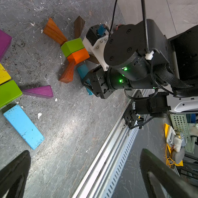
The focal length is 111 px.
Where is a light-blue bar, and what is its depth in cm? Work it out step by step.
Position in the image: (24, 126)
Edge pixels: (10, 108), (39, 144)
Span in pixels = √((39 - 10)² + (144 - 108)²) = 46 px
Real span ≈ 8.5 cm
Depth = focal length · real span / span in pixels = 111 · 8.5 / 46 = 20.5 cm
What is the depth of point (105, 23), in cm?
46.7
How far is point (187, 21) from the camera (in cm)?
48.7
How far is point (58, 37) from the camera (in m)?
0.286
